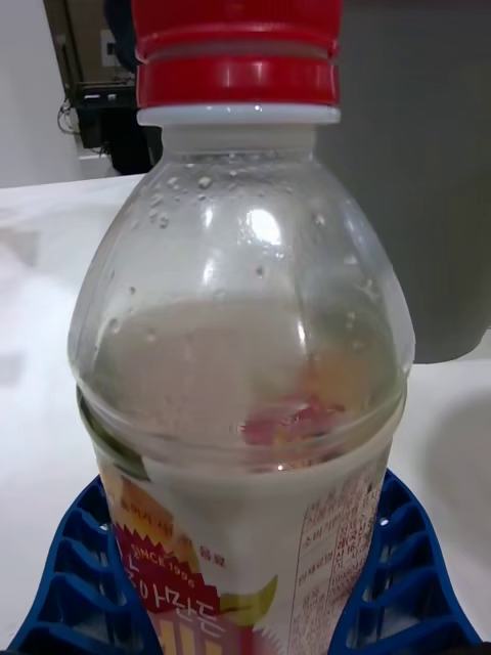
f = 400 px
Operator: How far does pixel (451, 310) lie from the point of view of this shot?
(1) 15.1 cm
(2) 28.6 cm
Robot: 2
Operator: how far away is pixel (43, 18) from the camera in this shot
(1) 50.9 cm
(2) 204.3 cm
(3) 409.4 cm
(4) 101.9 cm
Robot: 2
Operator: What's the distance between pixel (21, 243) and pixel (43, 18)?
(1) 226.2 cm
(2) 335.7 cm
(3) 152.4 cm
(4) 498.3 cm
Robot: 1
